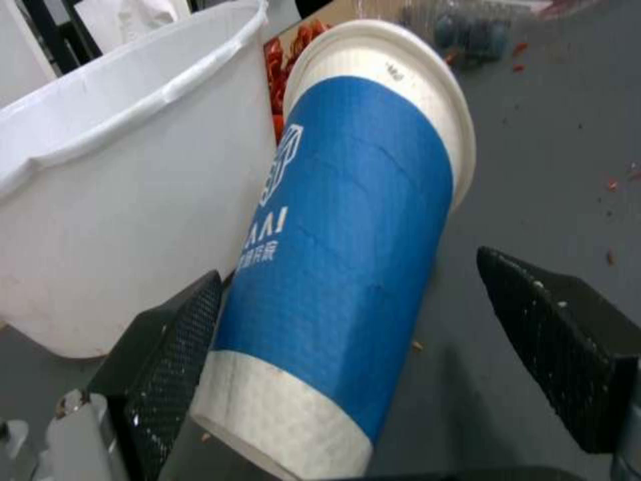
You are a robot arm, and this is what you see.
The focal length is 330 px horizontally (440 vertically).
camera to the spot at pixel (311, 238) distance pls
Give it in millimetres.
Measured from the camera, the spot at pixel (311, 238) is 101 mm away.
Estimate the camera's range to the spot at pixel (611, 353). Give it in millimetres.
The z-distance from the camera to the spot at pixel (611, 353) is 70 mm.
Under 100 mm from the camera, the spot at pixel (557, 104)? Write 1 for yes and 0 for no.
0
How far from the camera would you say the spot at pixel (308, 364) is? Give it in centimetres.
The distance between the lens and the spot at pixel (308, 364) is 9.1 cm.
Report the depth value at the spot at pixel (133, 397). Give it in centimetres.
In camera coordinates, the spot at pixel (133, 397) has a depth of 7.3 cm.
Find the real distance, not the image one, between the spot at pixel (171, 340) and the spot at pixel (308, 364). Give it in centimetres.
The 3D distance between the spot at pixel (171, 340) and the spot at pixel (308, 364) comes to 3.8 cm.
